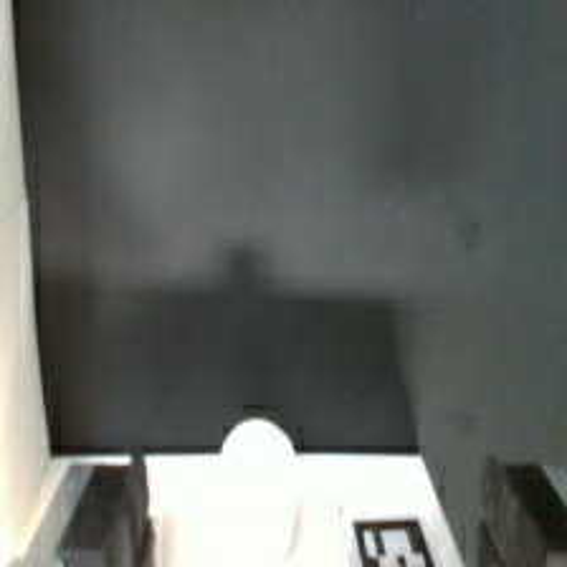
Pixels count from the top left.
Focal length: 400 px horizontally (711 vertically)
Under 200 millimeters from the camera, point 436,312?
yes
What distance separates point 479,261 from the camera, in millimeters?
117 millimeters
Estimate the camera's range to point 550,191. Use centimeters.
11.4 centimeters
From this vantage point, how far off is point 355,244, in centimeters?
11.0 centimeters
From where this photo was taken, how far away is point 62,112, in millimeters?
92 millimeters
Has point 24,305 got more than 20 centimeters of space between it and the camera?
no
